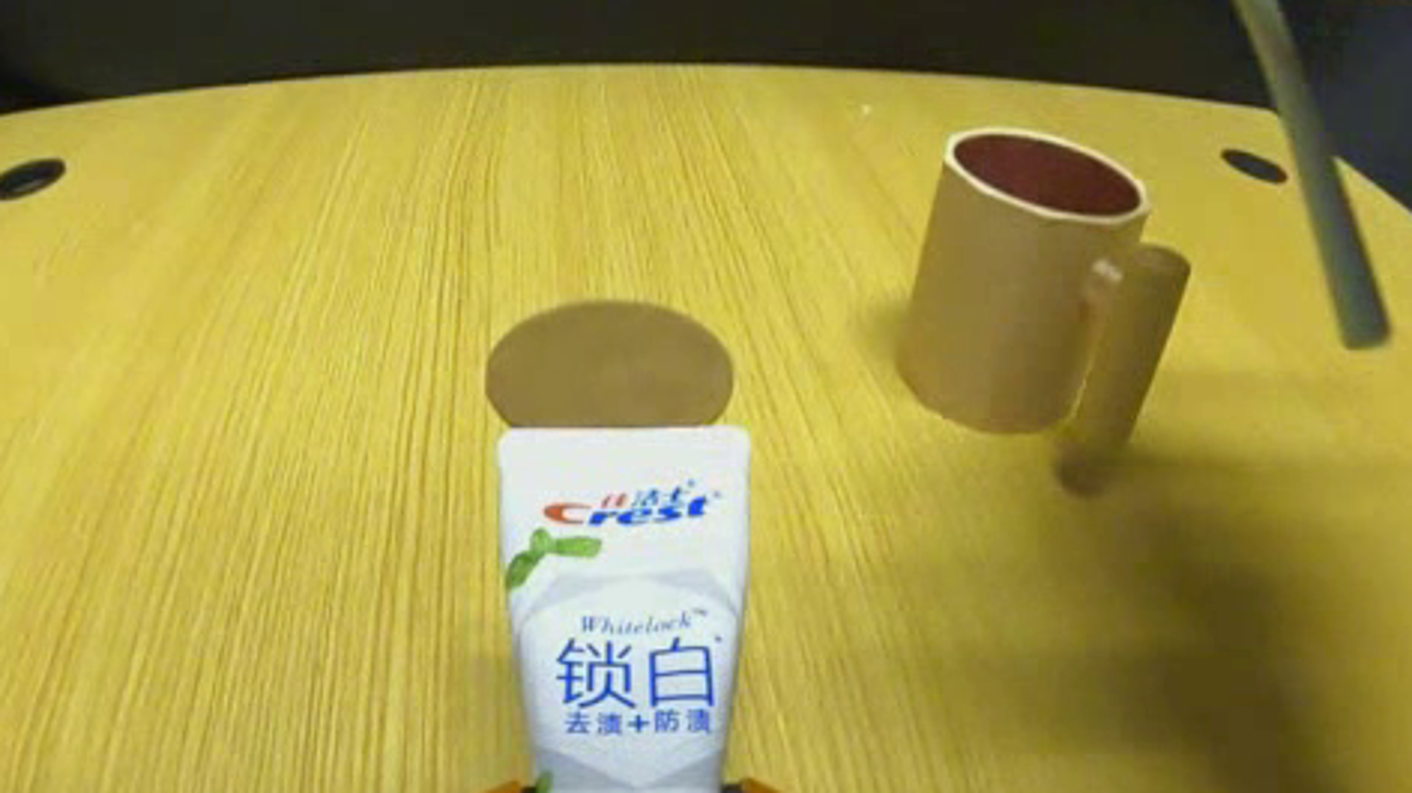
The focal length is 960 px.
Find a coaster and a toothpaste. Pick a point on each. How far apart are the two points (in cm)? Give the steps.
Coaster: pixel (608, 360), depth ~ 35.2 cm
Toothpaste: pixel (620, 504), depth ~ 13.5 cm
Difference across the image ~ 4.2 cm
Depth difference = 35.2 - 13.5 = 21.7 cm
Straight-line distance = sqrt(difference across the image**2 + depth difference**2) = sqrt(4.2**2 + 21.7**2) = 22.1 cm
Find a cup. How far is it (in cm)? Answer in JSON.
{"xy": [1048, 294], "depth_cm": 28.5}
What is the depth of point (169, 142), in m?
0.505
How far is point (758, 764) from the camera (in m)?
0.226
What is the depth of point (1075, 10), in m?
0.581
